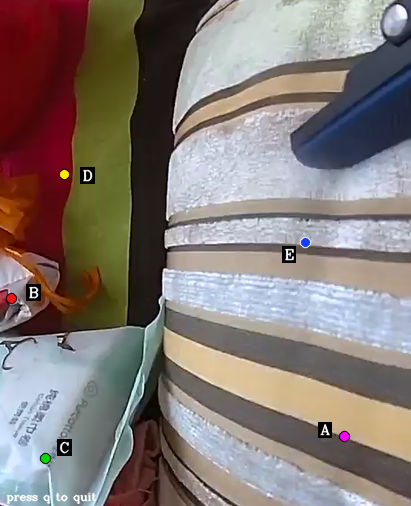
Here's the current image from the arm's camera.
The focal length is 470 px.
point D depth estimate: 10.6 in
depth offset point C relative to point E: 1.5 in
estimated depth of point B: 8.6 in
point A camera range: 4.1 in
